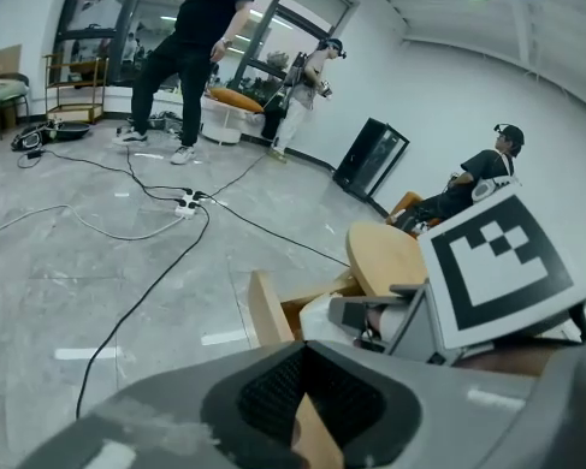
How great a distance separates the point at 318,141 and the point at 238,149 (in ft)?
4.47

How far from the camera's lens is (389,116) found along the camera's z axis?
213.4 centimetres

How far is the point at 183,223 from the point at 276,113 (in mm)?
2123

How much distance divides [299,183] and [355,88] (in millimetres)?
2011

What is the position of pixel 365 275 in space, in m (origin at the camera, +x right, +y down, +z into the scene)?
(0.110, 0.063, 0.259)

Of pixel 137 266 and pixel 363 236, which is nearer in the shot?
pixel 363 236

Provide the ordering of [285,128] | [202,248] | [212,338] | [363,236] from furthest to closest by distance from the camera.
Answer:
[285,128] > [202,248] > [212,338] > [363,236]

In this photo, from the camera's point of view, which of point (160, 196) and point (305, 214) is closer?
point (160, 196)

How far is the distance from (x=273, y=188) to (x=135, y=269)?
3.716ft

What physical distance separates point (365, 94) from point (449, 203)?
2321 mm

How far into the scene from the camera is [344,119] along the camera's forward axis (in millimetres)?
2563

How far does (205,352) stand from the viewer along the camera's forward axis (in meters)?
0.43

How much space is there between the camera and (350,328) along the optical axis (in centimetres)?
14.1

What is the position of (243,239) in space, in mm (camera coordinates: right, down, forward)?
(-237, 25, 854)

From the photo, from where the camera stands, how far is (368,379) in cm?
6.4

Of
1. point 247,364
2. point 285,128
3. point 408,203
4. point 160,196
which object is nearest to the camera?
point 247,364

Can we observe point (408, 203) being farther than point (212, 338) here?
Yes

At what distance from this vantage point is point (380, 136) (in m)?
1.91

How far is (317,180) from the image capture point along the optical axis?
84.21 inches

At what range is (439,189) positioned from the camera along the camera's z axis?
165.0 centimetres

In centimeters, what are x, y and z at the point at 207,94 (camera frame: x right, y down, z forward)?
(-105.3, -173.7, 182.8)

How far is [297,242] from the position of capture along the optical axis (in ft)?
3.35

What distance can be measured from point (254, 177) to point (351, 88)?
2.26 meters
